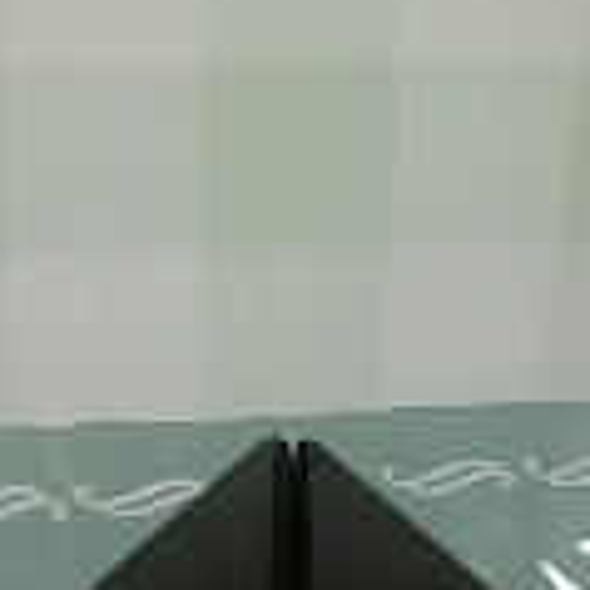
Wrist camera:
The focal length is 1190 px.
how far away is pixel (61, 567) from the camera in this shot The camera is separated from pixel (61, 567) by 10.8 inches.
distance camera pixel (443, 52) Measured from the camera, pixel (443, 52) is 9.7 inches away.
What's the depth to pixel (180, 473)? Seen from the camera, pixel (180, 473) lies at a depth of 10.6 inches.
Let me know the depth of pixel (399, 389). The distance between the lens and pixel (399, 389) is 10.7 inches.
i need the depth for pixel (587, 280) From the lens, pixel (587, 280) is about 10.6 inches away.
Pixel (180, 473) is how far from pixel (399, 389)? Pixel (180, 473) lies at a distance from pixel (399, 389) of about 2.1 inches.
